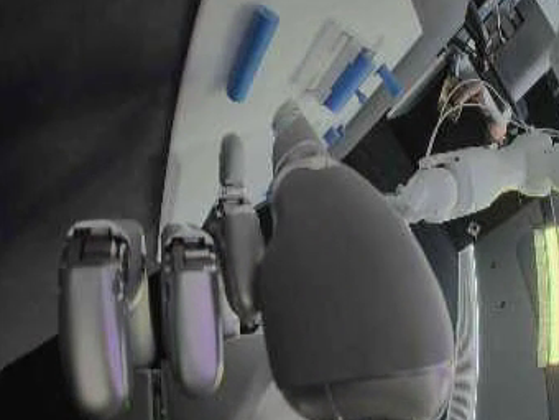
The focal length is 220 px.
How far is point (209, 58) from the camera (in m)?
0.112
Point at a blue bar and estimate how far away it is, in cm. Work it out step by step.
Position in the image: (254, 50)
Opposite edges: (230, 100), (268, 9)
Apparent span = sqrt((268 - 230)^2 + (100 - 9)^2) = 99 px
Real span ≈ 4.9 cm
Depth = focal length * real span / apparent span = 220 * 4.9 / 99 = 10.9 cm
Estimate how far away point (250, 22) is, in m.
0.111
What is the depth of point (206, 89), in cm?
12.9
